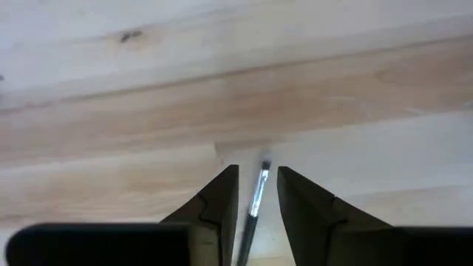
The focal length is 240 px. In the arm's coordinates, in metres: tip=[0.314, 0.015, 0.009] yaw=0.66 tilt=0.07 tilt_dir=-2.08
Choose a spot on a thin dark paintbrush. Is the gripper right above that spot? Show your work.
Thin dark paintbrush: pixel (259, 188)
Going straight down, the gripper lands at: (259, 152)
Error right in the picture: about 0.001 m
Error up in the picture: about -0.023 m
Picture right, in the arm's axes = (cos(yaw), sin(yaw)) = (cos(0.66), sin(0.66)) = (0.790, 0.613)
Picture up, in the arm's axes = (-sin(yaw), cos(yaw)) = (-0.613, 0.790)
Move = error right * picture right + error up * picture up = 0.001 * (0.790, 0.613) + (-0.023) * (-0.613, 0.790) = (0.015, -0.018) m
Goal = tip + move = (0.314, 0.015) + (0.015, -0.018) = (0.329, -0.003) m
Distance to move = sqrt(0.015^2 + (-0.018)^2) = 0.023 m
Lined up (within 0.02 m)? 0.023 >= 0.02, so no
